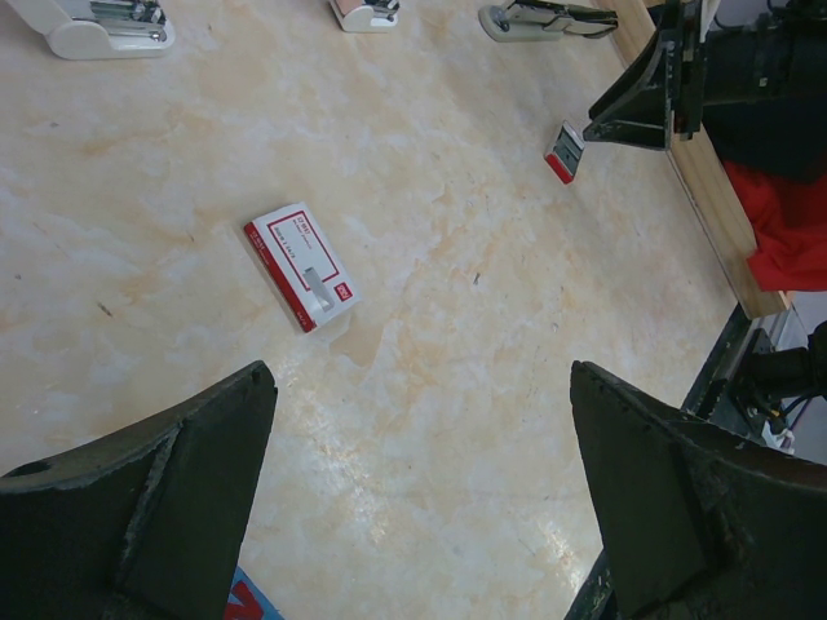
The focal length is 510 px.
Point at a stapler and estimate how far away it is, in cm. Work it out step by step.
Location: (82, 29)
Edge pixels: (32, 29), (173, 29)
Apparent span = 173 − 32 = 141 px
Real span ≈ 6.7 cm
Depth = focal length × real span / apparent span = 510 × 6.7 / 141 = 24.2 cm
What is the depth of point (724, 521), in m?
0.072
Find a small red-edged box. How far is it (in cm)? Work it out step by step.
Location: (300, 258)
Edge pixels: (272, 212), (334, 316)
Apparent span = √((334 − 272)² + (316 − 212)²) = 121 px
Real span ≈ 6.8 cm
Depth = focal length × real span / apparent span = 510 × 6.8 / 121 = 28.7 cm
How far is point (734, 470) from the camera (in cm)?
7.2
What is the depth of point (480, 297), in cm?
38.8
